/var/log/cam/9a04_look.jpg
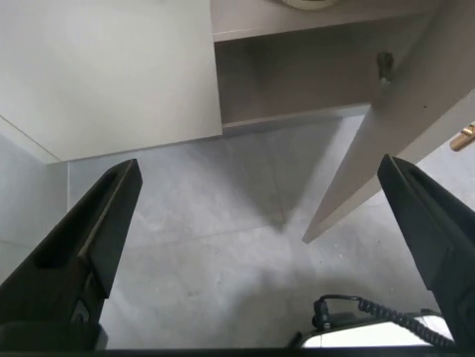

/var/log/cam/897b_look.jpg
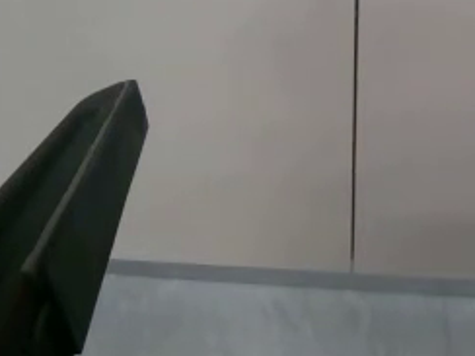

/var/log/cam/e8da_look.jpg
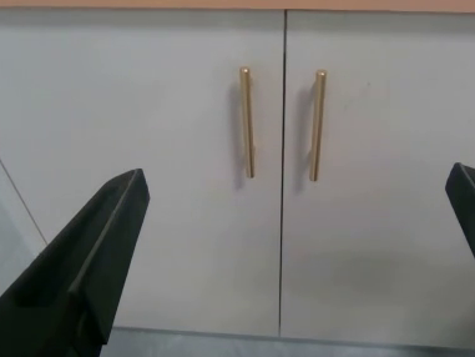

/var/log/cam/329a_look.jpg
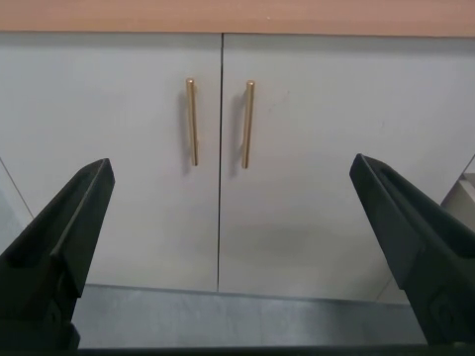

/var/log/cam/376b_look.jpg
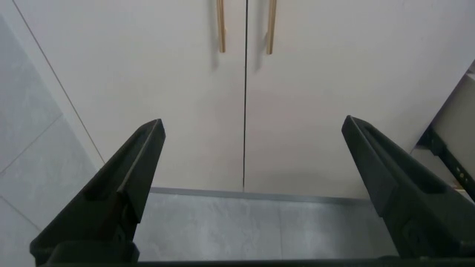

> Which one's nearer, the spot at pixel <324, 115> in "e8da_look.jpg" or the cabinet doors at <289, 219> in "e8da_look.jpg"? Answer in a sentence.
Of the spot at pixel <324, 115> in "e8da_look.jpg" and the cabinet doors at <289, 219> in "e8da_look.jpg", the one in front from the camera's view is the spot at pixel <324, 115> in "e8da_look.jpg".
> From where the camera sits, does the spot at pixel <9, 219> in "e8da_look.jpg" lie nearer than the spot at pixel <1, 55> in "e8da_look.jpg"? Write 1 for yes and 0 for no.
0
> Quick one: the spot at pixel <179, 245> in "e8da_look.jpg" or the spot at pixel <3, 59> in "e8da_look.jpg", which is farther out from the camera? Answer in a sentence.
Of the spot at pixel <3, 59> in "e8da_look.jpg" and the spot at pixel <179, 245> in "e8da_look.jpg", the one with the larger depth is the spot at pixel <179, 245> in "e8da_look.jpg".
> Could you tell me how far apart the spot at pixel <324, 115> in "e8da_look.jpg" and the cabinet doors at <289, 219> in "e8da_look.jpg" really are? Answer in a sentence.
The actual distance between the spot at pixel <324, 115> in "e8da_look.jpg" and the cabinet doors at <289, 219> in "e8da_look.jpg" is close to 17 centimetres.
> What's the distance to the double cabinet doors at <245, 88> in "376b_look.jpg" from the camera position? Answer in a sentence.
The depth of the double cabinet doors at <245, 88> in "376b_look.jpg" is 47 centimetres.
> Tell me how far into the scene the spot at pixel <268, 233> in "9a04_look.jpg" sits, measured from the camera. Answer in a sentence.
Relative to the camera, the spot at pixel <268, 233> in "9a04_look.jpg" sits at a depth of 82 centimetres.
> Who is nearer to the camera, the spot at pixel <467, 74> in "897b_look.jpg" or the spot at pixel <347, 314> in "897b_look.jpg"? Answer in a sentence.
From the camera's viewpoint, the closer of the spot at pixel <467, 74> in "897b_look.jpg" and the spot at pixel <347, 314> in "897b_look.jpg" is the spot at pixel <467, 74> in "897b_look.jpg".
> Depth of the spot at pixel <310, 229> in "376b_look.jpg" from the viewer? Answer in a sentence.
The spot at pixel <310, 229> in "376b_look.jpg" appears at a camera distance of 74 centimetres.
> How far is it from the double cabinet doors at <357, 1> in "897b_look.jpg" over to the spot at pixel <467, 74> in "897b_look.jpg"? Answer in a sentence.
The distance of the double cabinet doors at <357, 1> in "897b_look.jpg" from the spot at pixel <467, 74> in "897b_look.jpg" is about 11 centimetres.
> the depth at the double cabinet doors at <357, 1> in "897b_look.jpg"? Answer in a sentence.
The double cabinet doors at <357, 1> in "897b_look.jpg" lies at roughly 46 centimetres from the camera.
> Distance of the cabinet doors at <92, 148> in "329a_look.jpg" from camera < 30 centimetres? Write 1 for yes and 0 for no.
0
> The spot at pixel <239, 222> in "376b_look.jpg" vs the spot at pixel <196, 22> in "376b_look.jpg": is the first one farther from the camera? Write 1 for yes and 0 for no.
1
